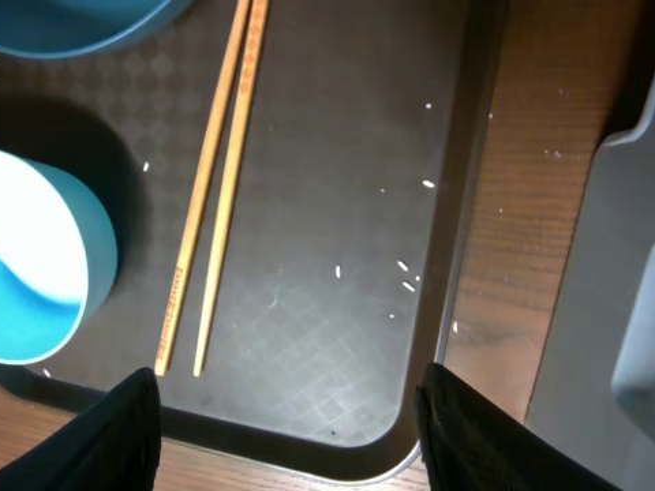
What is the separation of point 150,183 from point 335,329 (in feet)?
0.44

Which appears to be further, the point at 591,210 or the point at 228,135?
the point at 228,135

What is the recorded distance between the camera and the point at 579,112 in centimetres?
21.6

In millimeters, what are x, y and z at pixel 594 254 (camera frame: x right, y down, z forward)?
(116, 4, 206)

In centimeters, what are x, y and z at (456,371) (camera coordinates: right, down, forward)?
(6.9, 6.8, 24.8)

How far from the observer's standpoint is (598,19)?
20.7 cm

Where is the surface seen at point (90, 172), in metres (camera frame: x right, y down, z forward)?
(-0.142, -0.044, 0.251)

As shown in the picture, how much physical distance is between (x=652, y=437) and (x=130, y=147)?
0.27m

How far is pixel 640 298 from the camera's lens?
17.1cm

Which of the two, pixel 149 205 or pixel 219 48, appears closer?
pixel 219 48

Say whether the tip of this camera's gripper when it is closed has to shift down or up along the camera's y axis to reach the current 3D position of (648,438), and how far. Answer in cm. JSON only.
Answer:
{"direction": "down", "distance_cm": 2.9}

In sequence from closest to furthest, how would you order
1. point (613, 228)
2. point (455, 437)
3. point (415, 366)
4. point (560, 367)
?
point (455, 437)
point (613, 228)
point (560, 367)
point (415, 366)

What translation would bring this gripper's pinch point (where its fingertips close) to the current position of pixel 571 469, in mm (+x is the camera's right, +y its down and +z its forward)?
(42, -5, -33)

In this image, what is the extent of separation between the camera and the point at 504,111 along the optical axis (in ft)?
0.72

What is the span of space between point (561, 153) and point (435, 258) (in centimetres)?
7.6

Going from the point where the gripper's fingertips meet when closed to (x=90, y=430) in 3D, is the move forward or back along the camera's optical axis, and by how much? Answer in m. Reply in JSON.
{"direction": "back", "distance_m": 0.033}

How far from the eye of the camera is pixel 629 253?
181mm

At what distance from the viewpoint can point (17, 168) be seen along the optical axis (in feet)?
0.77

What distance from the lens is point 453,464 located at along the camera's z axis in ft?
0.21

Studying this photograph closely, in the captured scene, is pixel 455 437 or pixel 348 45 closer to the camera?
pixel 455 437

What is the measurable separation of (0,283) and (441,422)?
30.0cm

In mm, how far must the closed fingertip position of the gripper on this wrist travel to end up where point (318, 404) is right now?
175

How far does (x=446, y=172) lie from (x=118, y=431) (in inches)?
7.68

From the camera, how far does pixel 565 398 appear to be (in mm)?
211

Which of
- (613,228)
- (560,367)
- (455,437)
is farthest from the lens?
(560,367)

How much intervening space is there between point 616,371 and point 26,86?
12.99 inches

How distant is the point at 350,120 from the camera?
227 millimetres
